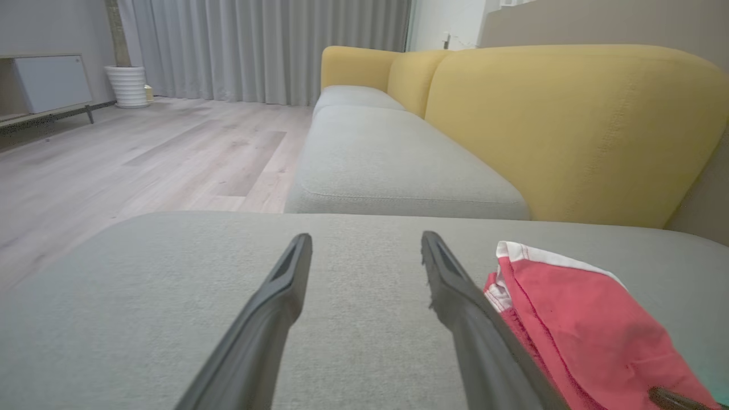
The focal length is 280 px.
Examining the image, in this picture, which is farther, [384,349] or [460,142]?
[460,142]

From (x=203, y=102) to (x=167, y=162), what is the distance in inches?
85.62

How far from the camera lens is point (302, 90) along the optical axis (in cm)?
349.5

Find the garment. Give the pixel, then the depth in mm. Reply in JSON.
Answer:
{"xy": [580, 325], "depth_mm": 193}

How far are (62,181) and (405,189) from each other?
160.8cm

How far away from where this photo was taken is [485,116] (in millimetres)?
921

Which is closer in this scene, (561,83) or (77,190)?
(561,83)

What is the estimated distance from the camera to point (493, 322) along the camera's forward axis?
0.068 meters

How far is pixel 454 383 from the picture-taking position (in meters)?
0.199

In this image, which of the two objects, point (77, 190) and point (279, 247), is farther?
point (77, 190)

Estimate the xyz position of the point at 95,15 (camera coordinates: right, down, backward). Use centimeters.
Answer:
(-244.3, -183.2, -234.6)

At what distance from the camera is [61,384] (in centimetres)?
17.9

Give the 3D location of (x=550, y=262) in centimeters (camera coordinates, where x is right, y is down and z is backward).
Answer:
(15.4, 3.8, -22.8)

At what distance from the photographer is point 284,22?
123.00 inches

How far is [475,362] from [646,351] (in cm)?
23.4

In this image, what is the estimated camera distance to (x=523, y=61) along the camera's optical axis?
78.5 cm

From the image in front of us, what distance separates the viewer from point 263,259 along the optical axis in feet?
1.016

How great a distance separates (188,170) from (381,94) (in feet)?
5.049
